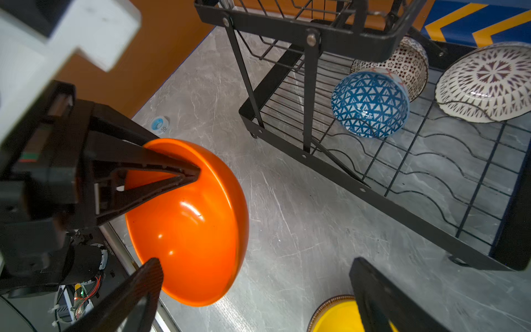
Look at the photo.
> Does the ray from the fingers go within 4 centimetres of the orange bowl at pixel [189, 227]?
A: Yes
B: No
B
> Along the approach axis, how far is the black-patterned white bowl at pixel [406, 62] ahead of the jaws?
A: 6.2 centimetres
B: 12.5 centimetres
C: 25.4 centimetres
C
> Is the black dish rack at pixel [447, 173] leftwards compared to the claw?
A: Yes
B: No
B
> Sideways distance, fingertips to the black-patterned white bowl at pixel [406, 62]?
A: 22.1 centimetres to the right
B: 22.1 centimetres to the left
A
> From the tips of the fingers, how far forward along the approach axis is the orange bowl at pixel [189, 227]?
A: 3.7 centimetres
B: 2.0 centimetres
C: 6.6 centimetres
C
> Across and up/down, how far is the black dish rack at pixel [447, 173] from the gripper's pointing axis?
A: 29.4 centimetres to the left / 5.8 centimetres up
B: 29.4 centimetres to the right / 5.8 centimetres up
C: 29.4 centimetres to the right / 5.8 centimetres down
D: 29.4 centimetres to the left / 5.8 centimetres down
C
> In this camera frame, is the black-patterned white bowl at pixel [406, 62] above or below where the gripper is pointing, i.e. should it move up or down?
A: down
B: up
B
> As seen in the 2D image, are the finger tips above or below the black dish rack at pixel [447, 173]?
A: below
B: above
A
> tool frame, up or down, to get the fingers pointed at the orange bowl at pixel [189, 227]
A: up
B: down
B
